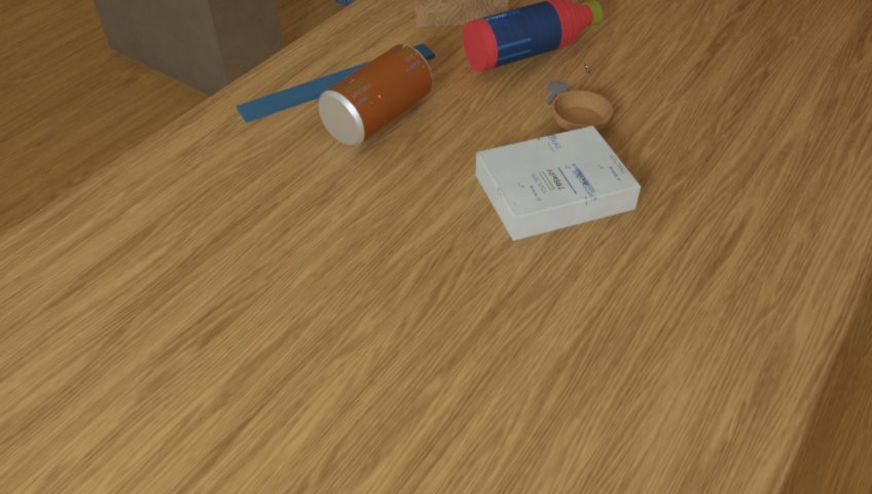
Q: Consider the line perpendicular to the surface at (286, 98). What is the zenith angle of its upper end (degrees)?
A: 1
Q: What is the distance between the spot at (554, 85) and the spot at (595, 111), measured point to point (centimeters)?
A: 6.4
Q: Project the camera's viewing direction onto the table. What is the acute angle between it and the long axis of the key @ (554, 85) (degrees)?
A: 27
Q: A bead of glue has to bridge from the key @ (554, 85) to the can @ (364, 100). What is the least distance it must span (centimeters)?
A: 13.3
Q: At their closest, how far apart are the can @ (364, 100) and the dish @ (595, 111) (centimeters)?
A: 13.6
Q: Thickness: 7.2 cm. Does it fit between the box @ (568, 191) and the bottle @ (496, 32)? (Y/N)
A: Y
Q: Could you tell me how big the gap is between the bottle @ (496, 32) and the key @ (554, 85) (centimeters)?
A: 4.4
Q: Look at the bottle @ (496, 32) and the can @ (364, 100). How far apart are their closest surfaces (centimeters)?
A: 7.6
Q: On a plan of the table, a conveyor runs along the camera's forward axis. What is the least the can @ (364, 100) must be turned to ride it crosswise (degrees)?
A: 51
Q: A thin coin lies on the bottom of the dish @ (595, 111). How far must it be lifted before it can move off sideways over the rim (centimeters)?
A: 1.6
